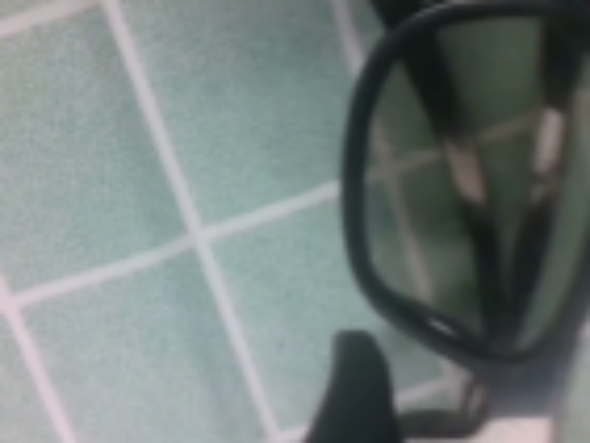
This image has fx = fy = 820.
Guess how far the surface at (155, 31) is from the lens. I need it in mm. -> ~152 mm
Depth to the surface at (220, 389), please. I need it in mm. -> ~169 mm
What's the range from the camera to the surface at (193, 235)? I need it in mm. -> ~161 mm
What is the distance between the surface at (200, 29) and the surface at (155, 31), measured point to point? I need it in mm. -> ~8 mm
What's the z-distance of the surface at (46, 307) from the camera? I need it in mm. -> ~159 mm
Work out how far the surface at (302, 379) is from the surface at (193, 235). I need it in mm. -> ~39 mm
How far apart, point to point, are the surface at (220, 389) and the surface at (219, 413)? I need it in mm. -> ~6 mm
